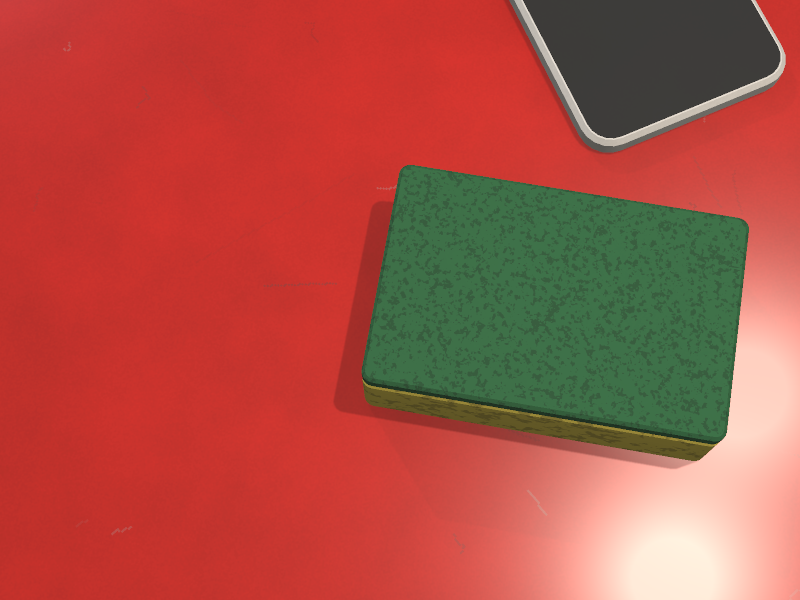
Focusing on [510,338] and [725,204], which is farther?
[725,204]

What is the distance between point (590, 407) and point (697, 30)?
136 millimetres

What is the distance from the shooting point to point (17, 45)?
1.453ft

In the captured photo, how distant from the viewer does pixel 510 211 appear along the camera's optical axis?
39.1 centimetres

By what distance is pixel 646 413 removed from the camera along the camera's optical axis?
0.373 metres

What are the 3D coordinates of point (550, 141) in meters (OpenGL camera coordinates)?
(0.047, 0.050, -0.432)

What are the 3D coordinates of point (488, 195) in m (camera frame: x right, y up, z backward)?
(0.025, 0.030, -0.392)

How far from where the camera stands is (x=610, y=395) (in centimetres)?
37.5

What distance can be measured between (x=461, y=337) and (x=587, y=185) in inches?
3.08

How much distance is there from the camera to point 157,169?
43.0cm

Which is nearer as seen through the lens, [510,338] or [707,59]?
[510,338]

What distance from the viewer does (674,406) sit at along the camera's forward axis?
0.374 meters

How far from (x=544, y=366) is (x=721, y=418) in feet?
0.164

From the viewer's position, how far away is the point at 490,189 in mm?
393

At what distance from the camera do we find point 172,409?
0.407 meters

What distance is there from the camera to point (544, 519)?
39.7cm

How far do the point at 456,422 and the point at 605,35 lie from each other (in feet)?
0.434

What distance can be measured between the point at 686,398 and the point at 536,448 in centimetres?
5.1

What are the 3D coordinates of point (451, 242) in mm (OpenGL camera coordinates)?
(15, 16, -388)

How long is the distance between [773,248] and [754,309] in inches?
0.82
